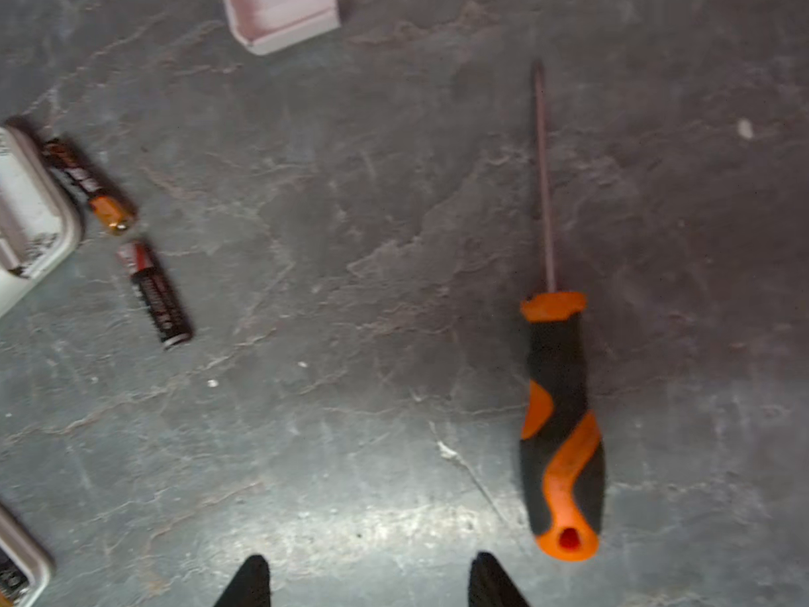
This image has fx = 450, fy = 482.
To get the batteries at [157, 295] sliding toward the orange-and-black screwdriver at [559, 422], which side of it do I hit, left or right, camera view?
Left
An arrow in the image starts at the batteries at [157, 295] and ends at the orange-and-black screwdriver at [559, 422]. Ignoring vertical movement, which way does it point, left or right?
Right
